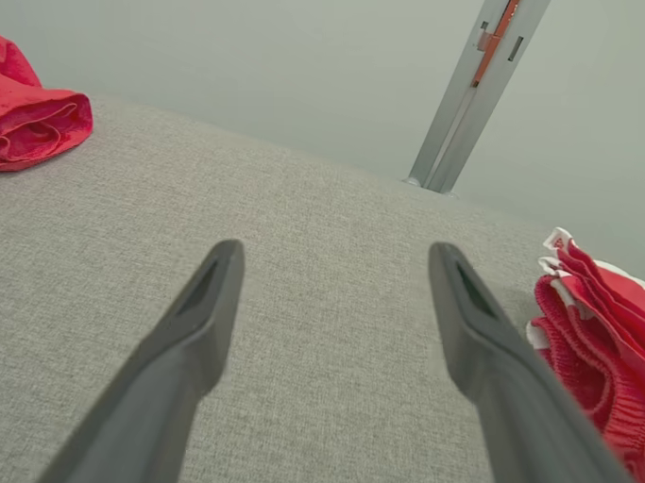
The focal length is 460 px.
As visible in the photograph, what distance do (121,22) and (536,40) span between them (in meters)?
0.61

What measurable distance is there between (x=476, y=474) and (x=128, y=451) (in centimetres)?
19.9

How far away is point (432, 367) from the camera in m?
0.26

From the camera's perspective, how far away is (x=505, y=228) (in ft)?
1.42

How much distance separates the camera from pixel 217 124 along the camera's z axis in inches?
29.58

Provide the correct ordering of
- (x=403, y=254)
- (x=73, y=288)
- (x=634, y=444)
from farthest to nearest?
(x=403, y=254) > (x=73, y=288) > (x=634, y=444)

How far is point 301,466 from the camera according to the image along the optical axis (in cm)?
19.8

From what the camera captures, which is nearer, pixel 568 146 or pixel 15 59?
pixel 15 59

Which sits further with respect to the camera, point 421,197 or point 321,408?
point 421,197

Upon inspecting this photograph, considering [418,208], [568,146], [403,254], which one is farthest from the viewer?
[568,146]

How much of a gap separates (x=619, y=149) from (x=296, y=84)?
51.7 cm

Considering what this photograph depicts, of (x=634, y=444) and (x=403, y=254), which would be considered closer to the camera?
(x=634, y=444)

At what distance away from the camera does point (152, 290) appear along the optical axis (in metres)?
0.25

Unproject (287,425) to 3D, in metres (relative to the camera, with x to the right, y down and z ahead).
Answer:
(-0.016, 0.083, 0.209)

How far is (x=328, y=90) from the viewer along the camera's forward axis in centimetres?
70.9

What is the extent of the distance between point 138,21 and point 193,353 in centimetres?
73.3

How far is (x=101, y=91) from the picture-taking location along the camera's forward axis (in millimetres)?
738

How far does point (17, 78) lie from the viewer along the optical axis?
1.135ft

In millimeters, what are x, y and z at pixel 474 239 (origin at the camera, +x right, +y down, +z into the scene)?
(130, -3, 394)

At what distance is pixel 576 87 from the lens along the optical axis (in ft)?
2.19

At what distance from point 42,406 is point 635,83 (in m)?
0.80

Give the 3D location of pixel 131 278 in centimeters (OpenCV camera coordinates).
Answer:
(-10.4, 2.0, 25.0)

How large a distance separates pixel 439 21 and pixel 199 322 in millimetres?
677
